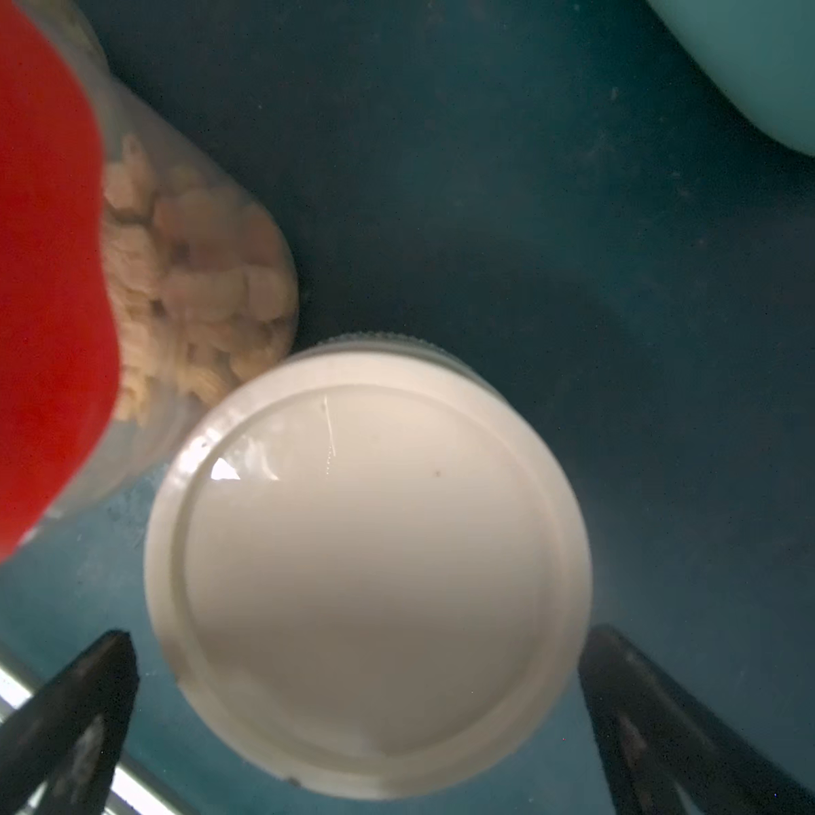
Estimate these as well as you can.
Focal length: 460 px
**Question:** Width of the beige lid please. No need to be exact.
**Answer:** That'd be about 77 mm.

